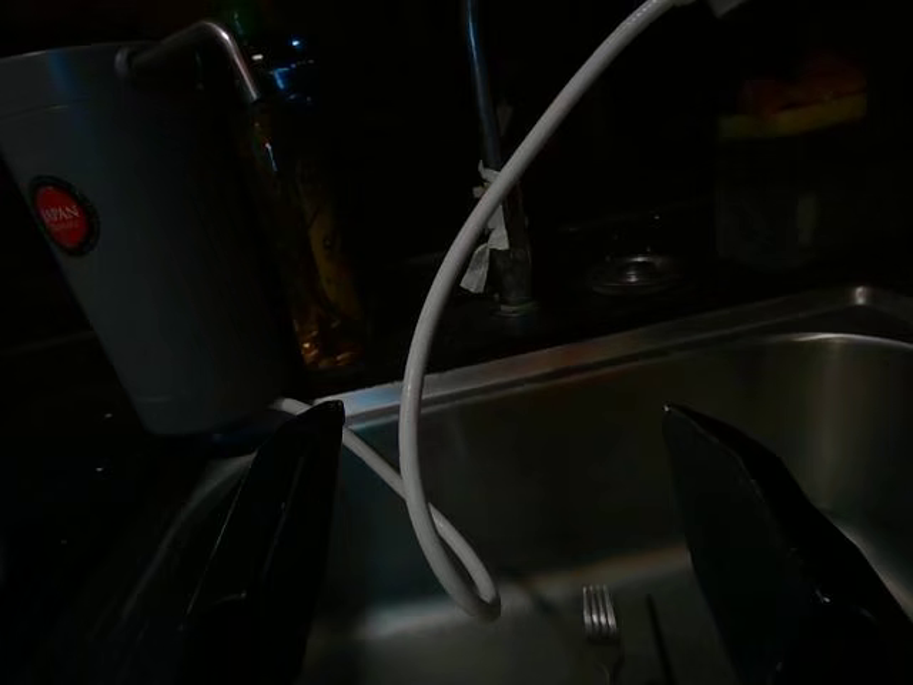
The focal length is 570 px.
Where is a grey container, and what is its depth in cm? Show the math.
Position in the image: (166, 286)
Edge pixels: (58, 51), (249, 413)
Span in the image = √((249 - 58)² + (413 - 51)²) = 409 px
Actual span ≈ 24.4 cm
Depth = focal length · actual span / span in the image = 570 · 24.4 / 409 = 34.0 cm
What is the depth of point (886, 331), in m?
0.407
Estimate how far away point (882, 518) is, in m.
0.417
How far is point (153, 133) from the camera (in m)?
0.333
